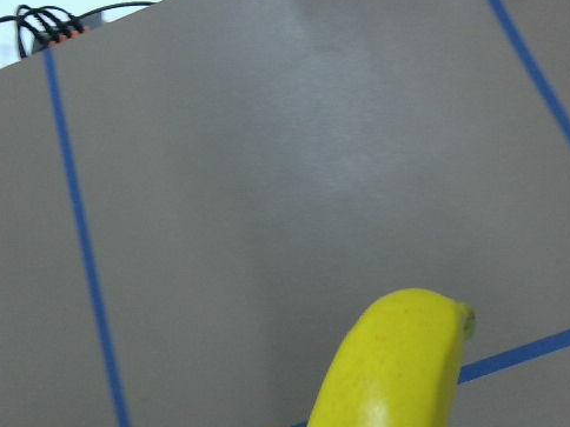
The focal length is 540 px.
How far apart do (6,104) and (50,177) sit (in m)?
0.10

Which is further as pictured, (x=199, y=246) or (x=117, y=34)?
(x=117, y=34)

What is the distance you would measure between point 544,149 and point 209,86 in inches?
11.31

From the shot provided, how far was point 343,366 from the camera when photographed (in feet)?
0.52

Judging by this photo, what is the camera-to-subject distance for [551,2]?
0.43m

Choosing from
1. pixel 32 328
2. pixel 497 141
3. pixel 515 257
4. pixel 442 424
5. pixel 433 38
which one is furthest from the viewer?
pixel 32 328

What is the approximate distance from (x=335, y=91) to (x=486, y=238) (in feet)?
0.57

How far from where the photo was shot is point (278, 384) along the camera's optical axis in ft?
1.33

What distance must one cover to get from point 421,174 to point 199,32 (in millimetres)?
250

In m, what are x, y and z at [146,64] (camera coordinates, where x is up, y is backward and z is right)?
(0.141, -0.518, -0.130)

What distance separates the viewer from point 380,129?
0.44 meters

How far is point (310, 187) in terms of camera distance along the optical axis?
441 mm

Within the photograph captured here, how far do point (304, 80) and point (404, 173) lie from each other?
0.12 m

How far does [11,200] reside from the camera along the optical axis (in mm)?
518

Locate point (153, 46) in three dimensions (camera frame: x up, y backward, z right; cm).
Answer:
(15.9, -52.2, -12.5)

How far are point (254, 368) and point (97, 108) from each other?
0.29m

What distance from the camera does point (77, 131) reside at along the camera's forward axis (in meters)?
0.52

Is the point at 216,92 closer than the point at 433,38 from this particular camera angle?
No

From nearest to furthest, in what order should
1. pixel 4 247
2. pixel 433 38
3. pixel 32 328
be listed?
pixel 433 38, pixel 32 328, pixel 4 247

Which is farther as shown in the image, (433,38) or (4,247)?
(4,247)

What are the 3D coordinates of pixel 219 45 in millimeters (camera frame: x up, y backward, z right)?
(155, -502, -60)

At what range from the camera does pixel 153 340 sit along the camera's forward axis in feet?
1.45

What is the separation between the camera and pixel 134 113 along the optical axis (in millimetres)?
507
